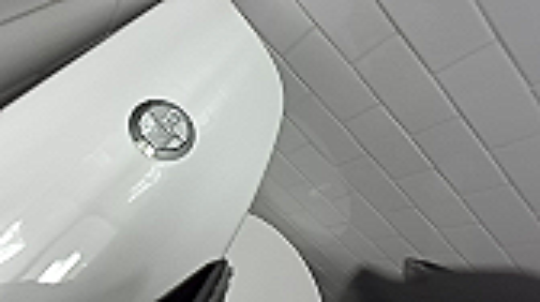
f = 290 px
Do you know how wide the round flush button is, in m? Roughly is fine.
0.06

Say which is nearer to the lens: the lid or the round flush button.
round flush button

